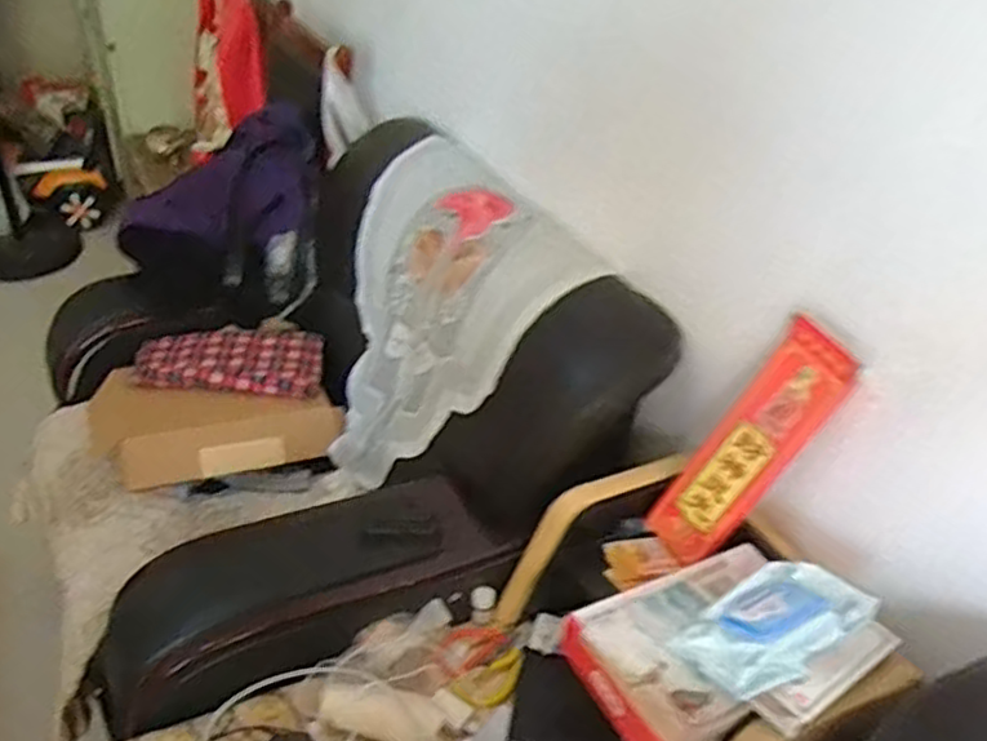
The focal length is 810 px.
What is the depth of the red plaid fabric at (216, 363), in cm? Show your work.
Opposite edges: (137, 352), (322, 365)
True size ≈ 33.2 cm
Apparent size = sqrt((322 - 137)^2 + (365 - 352)^2) = 185 px
Depth = focal length * true size / apparent size = 810 * 33.2 / 185 = 145.4 cm
